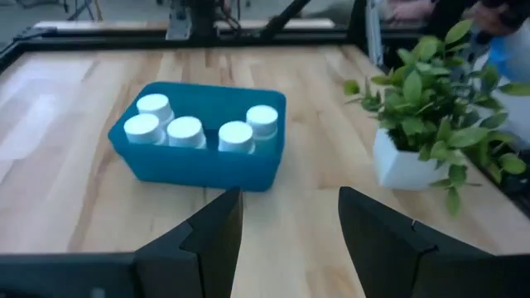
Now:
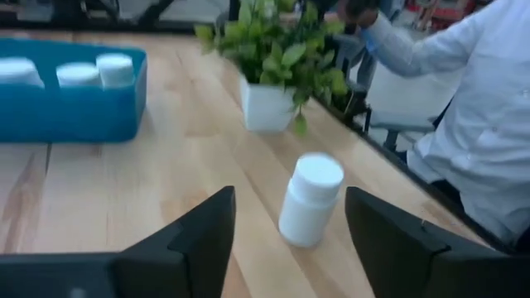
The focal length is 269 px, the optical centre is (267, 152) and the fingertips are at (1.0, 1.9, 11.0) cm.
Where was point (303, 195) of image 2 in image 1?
out of view
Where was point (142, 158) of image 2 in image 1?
[279, 212]
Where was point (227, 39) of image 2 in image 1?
[387, 109]
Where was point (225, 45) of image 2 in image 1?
[384, 115]
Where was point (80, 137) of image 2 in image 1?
[228, 185]
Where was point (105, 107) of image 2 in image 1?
[254, 166]
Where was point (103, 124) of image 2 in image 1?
[250, 178]
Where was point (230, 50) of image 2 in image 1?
[389, 119]
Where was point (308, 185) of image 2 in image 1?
out of view
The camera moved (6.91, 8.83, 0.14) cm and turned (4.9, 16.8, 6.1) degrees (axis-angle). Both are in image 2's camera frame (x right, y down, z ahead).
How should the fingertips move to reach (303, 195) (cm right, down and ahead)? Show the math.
Same point in image 1: out of view, so can't triangulate
Estimated depth ≈ 19.7 cm
Right of the camera = (x − centre x) × depth ÷ focal length = (303 − 267) × 19.7 ÷ 269 = 2.6 cm
Down from the camera = (y − centre y) × depth ÷ focal length = (195 − 152) × 19.7 ÷ 269 = 3.1 cm
From the fingertips = (right, down, depth) − fingertips = (2.6, 3.1, 19.7) − (1.0, 1.9, 11.0) = (1.6, 1.2, 8.7) cm
Would closing now pinch that exact spot? no
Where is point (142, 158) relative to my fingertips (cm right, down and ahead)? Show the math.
Same point in image 1: (279, 212)
Lens distortion: small
Corrected for the turn = (279, 212) rotated by (-4.9, -16.8, -6.1) degrees = (206, 241)
Shift in y = 241 − 158 = 83 px
Pixels from centre = 241 − 152 = 89 px
Depth = (focal length × move down − pixels from centre × move ahead) ÷ shift = (269 × 8.83 − 89 × 0.14) ÷ 83 = (2375.27 − 12.46) ÷ 83 = 2362.81 ÷ 83 = 28.5 cm
Right of the camera = (x − centre x) × depth ÷ focal length = (142 − 267) × 28.5 ÷ 269 = -13.2 cm
Down from the camera = (y − centre y) × depth ÷ focal length = (158 − 152) × 28.5 ÷ 269 = 0.6 cm
From the fingertips = (right, down, depth) − fingertips = (-13.2, 0.6, 28.5) − (1.0, 1.9, 11.0) = (-14.2, -1.3, 17.5) cm
Would closing now pinch that exact spot? no
